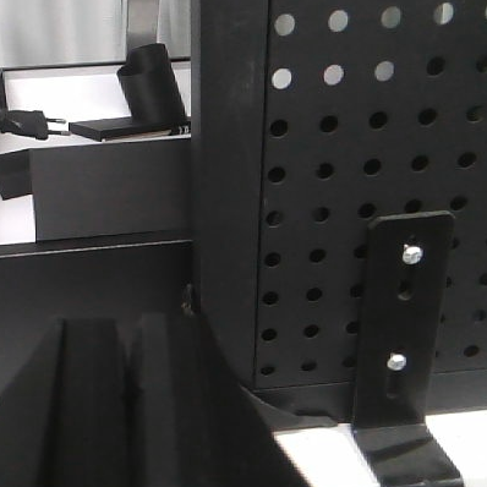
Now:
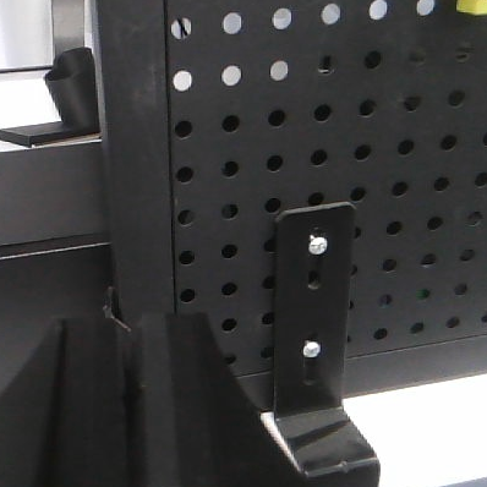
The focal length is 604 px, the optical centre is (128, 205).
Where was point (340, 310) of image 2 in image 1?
[431, 323]
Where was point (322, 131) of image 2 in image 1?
[425, 136]
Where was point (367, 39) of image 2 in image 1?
[481, 42]
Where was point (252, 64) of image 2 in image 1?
[356, 63]
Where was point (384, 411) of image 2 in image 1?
[470, 432]
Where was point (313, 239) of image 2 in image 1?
[408, 248]
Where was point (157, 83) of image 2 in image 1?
[255, 81]
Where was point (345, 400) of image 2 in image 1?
[428, 417]
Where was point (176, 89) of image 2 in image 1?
[275, 87]
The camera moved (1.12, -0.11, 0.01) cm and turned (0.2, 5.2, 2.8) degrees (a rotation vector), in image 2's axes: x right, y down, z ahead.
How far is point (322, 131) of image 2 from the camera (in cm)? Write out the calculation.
Match in image 1: (425, 136)
Lens distortion: small
With the camera's turn undone = (425, 136) rotated by (-0.2, -5.2, -2.8) degrees = (356, 128)
Disparity in x = 356 - 322 = 34 px
Pixels from centre = 356 - 128 = 228 px
Depth = (focal length * move right - pixels from centre * move ahead) / disparity = (604 * 1.12 - 228 * 0.01) / 34 = (676.48 - 2.28) / 34 = 674.2 / 34 = 19.8 cm
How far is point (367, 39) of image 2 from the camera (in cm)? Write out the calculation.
Match in image 1: (481, 42)
Lens distortion: small
With the camera's turn undone = (481, 42) rotated by (-0.2, -5.2, -2.8) degrees = (403, 37)
Disparity in x = 403 - 367 = 36 px
Pixels from centre = 403 - 128 = 275 px
Depth = (focal length * move right - pixels from centre * move ahead) / disparity = (604 * 1.12 - 275 * 0.01) / 36 = (676.48 - 2.75) / 36 = 673.73 / 36 = 18.7 cm
